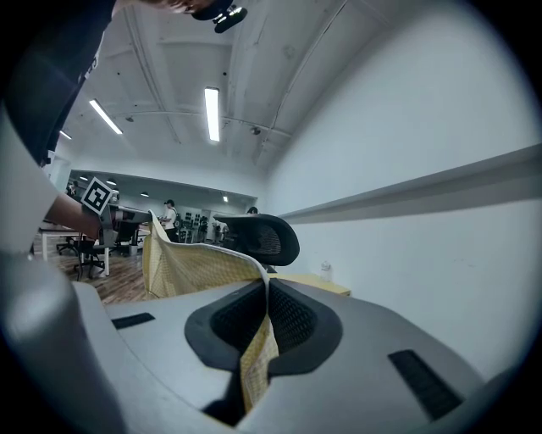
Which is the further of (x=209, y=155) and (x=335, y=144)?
(x=209, y=155)

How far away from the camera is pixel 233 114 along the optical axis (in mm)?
1965

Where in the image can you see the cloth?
[196, 263]

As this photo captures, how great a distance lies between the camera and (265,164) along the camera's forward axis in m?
3.640

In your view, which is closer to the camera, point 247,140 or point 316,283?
point 316,283

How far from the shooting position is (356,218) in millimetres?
931

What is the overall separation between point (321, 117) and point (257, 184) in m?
2.704

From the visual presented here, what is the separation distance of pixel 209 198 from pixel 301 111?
454.7cm

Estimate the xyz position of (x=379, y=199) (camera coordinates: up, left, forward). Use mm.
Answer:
(120, -746, 724)

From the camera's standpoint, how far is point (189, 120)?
88.77 inches

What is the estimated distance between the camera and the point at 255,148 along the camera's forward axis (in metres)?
3.204

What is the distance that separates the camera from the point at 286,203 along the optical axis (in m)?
2.114

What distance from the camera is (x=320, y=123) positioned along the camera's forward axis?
133.2 cm

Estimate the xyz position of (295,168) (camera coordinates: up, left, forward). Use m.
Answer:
(0.766, -0.386, 1.919)

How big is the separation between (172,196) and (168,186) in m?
0.498

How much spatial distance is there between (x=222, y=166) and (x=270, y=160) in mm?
1436

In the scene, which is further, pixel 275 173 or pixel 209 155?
pixel 209 155

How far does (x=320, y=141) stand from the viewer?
1.333 m
